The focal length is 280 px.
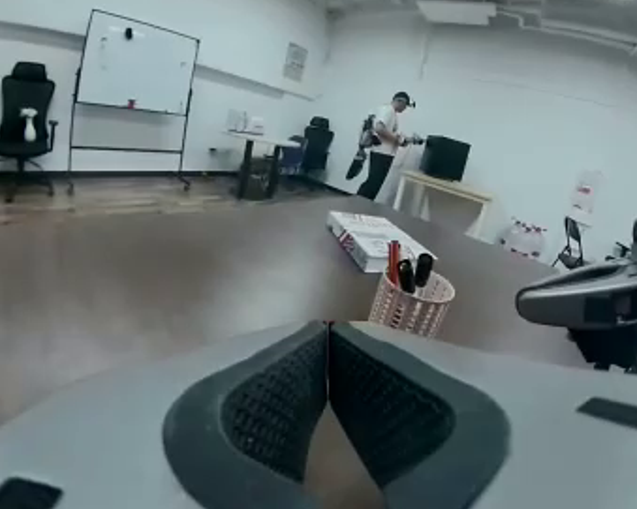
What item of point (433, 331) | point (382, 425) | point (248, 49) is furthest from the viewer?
point (248, 49)

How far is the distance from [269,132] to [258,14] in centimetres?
178.9

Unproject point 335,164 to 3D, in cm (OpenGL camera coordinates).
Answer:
(28.0, 148.0, -449.7)

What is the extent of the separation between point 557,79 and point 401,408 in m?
4.129

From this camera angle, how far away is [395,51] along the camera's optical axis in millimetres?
3454

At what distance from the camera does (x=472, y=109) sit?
304.9 centimetres

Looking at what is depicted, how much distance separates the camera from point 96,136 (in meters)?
2.314

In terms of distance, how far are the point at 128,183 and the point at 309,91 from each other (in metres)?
3.233

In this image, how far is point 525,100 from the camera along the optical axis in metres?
2.630

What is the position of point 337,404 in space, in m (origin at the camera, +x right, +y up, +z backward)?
(0.007, -0.062, -0.115)

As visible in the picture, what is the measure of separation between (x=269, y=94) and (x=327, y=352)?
4.457 metres

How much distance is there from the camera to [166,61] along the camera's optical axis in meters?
2.384

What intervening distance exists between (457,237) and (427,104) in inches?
131.84

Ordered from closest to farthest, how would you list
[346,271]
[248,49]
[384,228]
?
[346,271], [384,228], [248,49]

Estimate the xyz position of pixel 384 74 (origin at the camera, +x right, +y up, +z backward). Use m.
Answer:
(1.019, 2.709, -3.655)

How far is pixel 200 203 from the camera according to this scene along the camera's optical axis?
286.2 cm

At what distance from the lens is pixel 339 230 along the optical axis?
2.237ft

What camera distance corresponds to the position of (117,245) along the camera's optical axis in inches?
16.17

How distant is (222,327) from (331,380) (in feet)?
0.821

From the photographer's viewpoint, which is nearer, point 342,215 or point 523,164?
point 342,215

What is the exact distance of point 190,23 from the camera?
7.817ft

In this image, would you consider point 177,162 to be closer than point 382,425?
No
